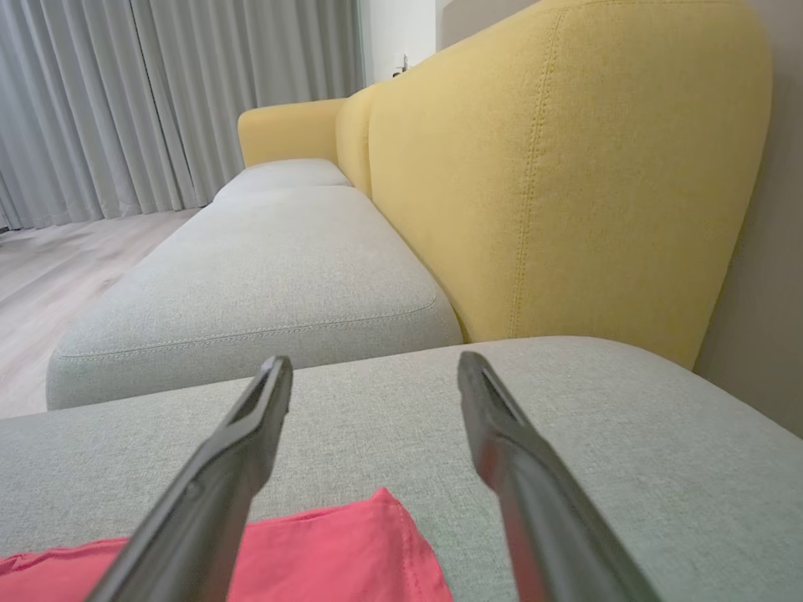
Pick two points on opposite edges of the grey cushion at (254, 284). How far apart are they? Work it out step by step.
Real span ≈ 49.8 cm
Edges: (85, 312), (416, 259)
Span in the image = √((416 - 85)² + (312 - 259)²) = 335 px
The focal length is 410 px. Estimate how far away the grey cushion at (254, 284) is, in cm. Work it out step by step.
Distance = focal length · real span / span in the image = 410 · 49.8 / 335 = 60.9 cm
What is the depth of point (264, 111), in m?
2.56
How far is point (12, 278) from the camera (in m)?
2.00
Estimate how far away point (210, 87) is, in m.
3.00
